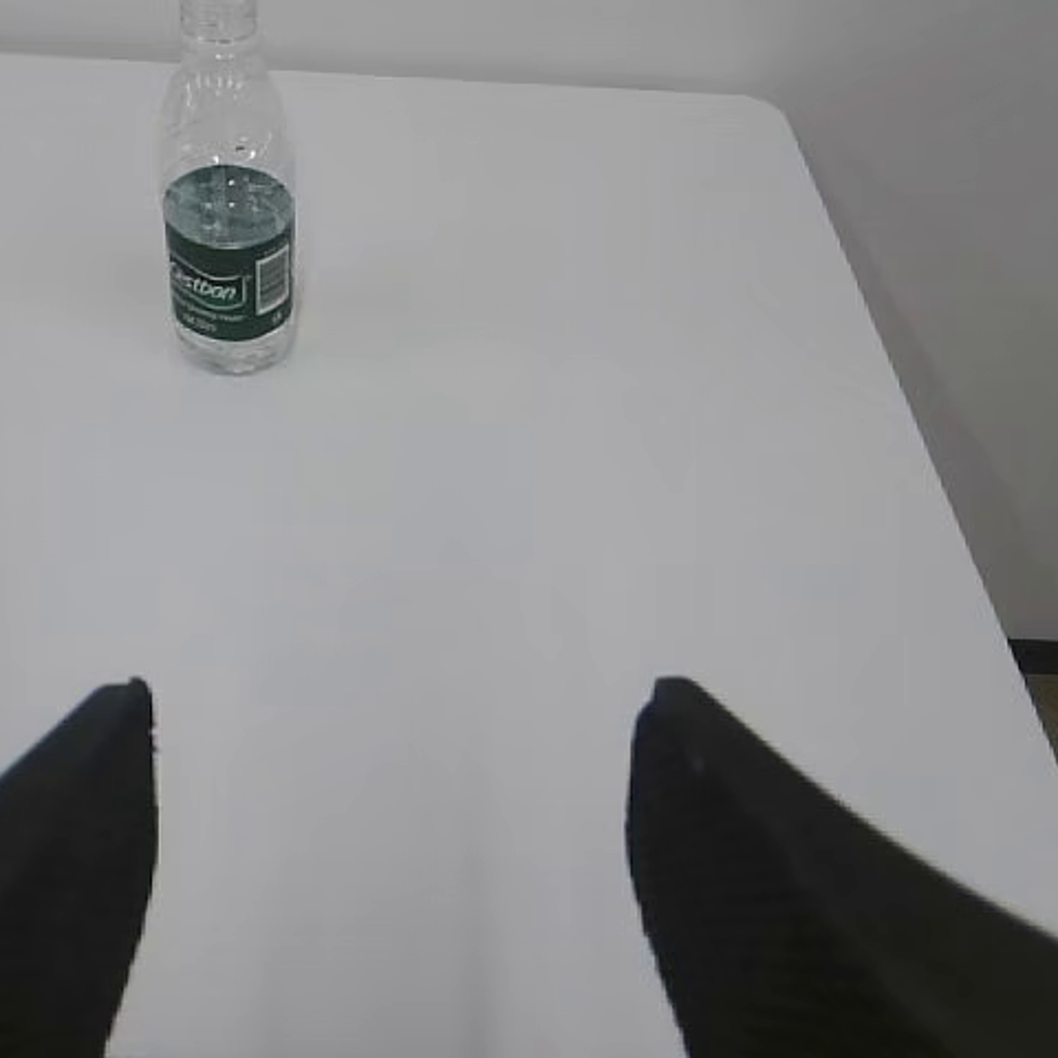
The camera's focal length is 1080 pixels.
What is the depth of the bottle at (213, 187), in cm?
44.9
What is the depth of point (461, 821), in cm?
38.3
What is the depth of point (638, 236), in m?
0.614
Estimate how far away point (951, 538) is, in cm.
48.7
